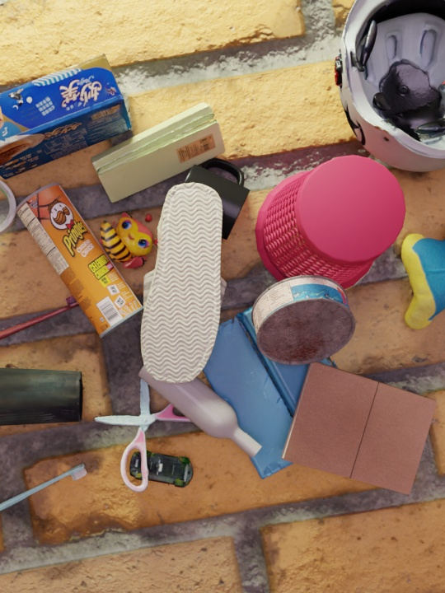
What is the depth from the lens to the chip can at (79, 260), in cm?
106.7
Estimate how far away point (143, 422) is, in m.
1.062
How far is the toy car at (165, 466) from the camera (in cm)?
107.4
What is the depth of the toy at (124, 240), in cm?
107.2
